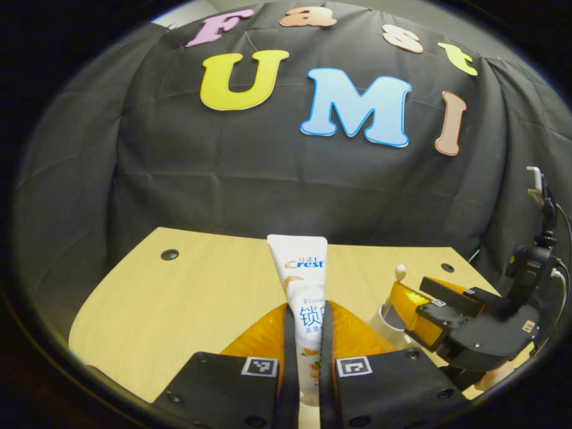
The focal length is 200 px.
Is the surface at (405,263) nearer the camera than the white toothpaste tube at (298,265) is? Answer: no
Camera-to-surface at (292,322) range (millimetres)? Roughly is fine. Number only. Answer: 104
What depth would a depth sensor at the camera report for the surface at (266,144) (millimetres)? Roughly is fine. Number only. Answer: 715
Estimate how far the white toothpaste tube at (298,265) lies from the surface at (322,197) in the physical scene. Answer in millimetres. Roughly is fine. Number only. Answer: 674
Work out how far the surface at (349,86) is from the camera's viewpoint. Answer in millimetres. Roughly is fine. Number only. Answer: 592
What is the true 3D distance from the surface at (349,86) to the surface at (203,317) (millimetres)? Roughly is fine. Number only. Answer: 945
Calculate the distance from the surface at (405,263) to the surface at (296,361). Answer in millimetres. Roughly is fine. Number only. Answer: 613
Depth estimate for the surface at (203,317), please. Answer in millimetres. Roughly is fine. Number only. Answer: 314
